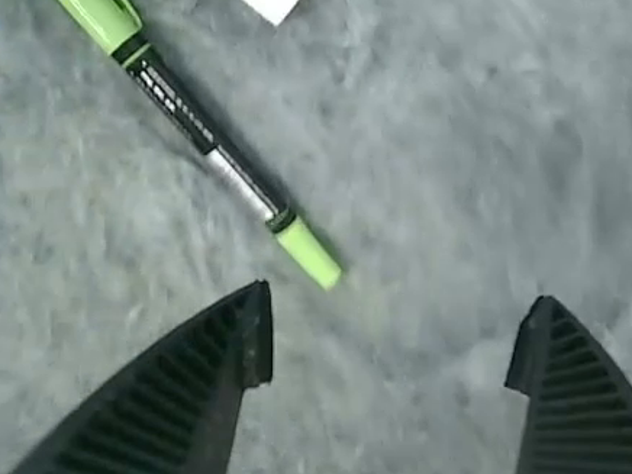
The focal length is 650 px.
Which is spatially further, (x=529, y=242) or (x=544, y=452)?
(x=529, y=242)

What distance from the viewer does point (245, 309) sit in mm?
125

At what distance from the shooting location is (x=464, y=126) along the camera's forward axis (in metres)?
0.212

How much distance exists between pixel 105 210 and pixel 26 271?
3.4 centimetres

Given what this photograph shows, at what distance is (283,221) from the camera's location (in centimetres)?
21.1

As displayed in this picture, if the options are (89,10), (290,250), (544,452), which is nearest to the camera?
(544,452)

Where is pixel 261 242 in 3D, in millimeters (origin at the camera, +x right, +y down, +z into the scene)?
(-18, 2, 221)

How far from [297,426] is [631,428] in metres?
0.166

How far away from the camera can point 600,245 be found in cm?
22.8

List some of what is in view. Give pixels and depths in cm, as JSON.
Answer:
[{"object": "pen", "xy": [176, 100], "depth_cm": 19.7}]

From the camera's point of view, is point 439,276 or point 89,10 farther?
point 439,276

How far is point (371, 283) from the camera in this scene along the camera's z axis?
228 millimetres

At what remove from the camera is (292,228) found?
212 mm

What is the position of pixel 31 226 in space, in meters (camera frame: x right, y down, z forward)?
(-0.093, -0.003, 0.215)

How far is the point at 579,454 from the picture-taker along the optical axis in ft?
0.292

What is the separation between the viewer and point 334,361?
0.237 metres

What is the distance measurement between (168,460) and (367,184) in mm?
140

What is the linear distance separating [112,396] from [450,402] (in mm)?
172
